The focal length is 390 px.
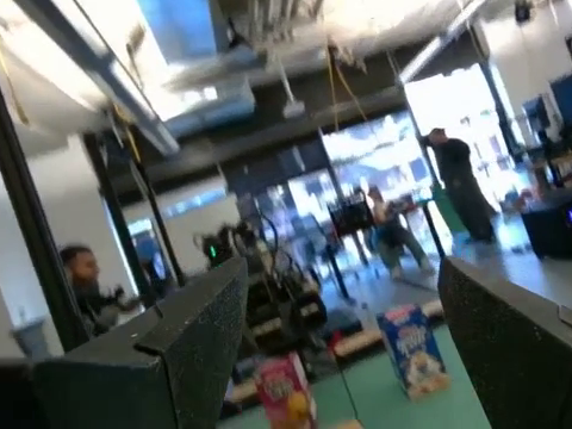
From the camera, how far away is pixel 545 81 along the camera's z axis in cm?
455.7

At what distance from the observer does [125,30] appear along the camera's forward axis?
295.0cm

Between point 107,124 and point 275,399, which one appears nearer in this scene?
point 275,399

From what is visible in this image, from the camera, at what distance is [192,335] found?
0.071m

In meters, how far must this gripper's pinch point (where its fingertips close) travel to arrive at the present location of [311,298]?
0.549

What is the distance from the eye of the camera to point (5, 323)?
9.516 ft

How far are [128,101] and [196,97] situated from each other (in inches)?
40.61

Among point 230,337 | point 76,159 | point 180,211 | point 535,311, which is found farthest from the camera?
point 180,211

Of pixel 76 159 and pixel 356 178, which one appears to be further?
pixel 356 178

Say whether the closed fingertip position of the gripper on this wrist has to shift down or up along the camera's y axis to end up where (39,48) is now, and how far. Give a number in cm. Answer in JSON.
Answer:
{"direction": "up", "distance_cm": 120.4}

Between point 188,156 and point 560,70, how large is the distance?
15.136ft

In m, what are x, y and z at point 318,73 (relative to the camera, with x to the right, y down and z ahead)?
(0.422, -1.783, 4.879)

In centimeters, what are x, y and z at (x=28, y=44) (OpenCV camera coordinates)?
(-178.9, -118.3, 282.1)

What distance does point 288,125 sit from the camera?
15.686ft

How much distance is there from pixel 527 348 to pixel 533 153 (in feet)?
17.680

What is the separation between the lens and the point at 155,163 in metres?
4.604

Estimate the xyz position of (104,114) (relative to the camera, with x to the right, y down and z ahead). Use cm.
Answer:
(-177.0, -97.5, 392.8)

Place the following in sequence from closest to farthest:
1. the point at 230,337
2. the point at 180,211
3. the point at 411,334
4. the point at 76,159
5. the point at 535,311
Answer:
the point at 535,311, the point at 230,337, the point at 411,334, the point at 76,159, the point at 180,211

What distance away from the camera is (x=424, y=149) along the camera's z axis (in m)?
4.877

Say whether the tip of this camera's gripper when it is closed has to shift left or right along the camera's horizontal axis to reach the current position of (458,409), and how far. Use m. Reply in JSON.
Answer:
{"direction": "right", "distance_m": 0.230}

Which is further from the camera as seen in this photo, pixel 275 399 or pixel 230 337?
pixel 275 399

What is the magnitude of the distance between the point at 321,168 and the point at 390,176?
89.1cm

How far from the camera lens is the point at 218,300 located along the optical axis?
3.28 inches

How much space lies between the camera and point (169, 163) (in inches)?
181.98

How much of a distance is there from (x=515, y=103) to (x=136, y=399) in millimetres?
5670

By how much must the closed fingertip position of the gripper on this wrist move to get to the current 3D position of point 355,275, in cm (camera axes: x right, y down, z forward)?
(82.9, 72.1, 453.8)

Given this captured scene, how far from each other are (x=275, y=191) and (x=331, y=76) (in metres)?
1.632
